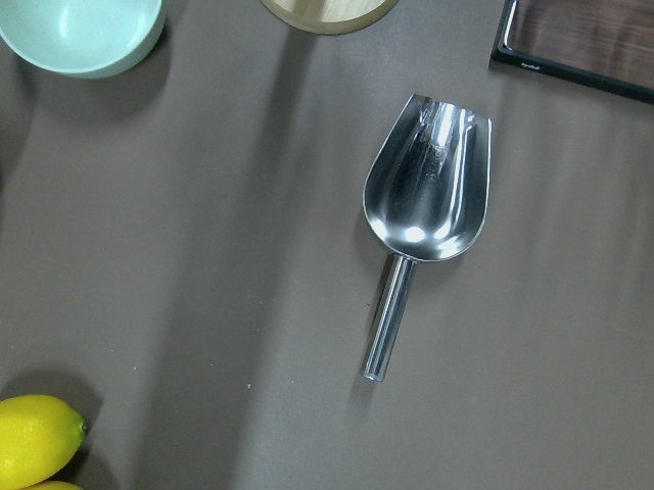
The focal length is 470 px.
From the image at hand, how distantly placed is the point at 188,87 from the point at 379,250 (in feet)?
0.712

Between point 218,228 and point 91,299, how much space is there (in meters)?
0.123

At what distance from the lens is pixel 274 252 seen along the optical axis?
0.402m

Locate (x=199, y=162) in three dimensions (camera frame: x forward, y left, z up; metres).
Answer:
(0.406, 0.110, 0.069)

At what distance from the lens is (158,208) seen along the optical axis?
1.324 feet

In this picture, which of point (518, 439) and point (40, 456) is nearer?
point (40, 456)

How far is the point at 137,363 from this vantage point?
39.7cm

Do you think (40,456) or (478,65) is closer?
(40,456)

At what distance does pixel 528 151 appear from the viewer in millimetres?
407

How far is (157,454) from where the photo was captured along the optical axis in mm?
394

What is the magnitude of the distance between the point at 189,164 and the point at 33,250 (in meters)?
0.151

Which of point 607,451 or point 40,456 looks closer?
point 40,456

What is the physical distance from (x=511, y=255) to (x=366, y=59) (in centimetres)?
21.0

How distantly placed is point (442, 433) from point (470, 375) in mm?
54

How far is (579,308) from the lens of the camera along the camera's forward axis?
0.401m

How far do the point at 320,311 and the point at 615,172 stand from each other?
0.281 meters

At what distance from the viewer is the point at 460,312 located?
0.400 meters

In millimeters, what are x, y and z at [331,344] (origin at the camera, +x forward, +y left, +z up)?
(399, -3, -85)

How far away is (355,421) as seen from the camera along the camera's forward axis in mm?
396

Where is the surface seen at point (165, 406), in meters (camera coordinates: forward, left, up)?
(0.396, 0.137, -0.137)

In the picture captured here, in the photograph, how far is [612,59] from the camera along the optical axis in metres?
0.403
